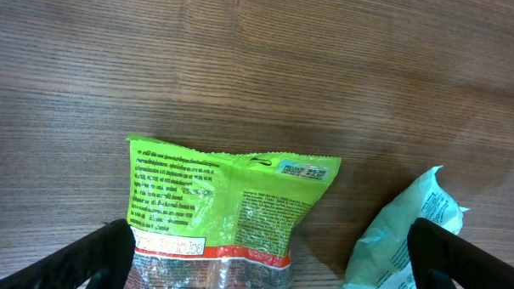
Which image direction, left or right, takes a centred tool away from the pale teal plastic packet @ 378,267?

Left.

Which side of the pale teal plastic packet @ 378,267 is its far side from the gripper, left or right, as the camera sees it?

Right.

